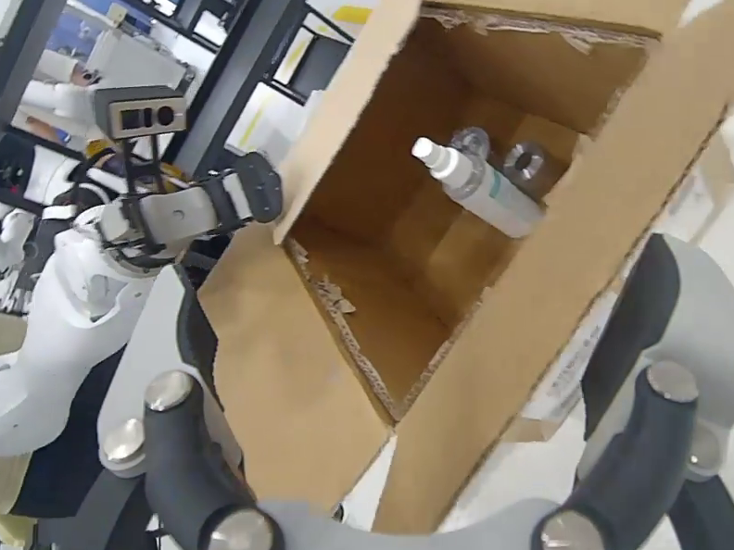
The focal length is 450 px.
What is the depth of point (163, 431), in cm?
7.2
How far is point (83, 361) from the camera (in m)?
0.506
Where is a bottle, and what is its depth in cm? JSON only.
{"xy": [468, 181], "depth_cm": 34.6}
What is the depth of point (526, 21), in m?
0.277
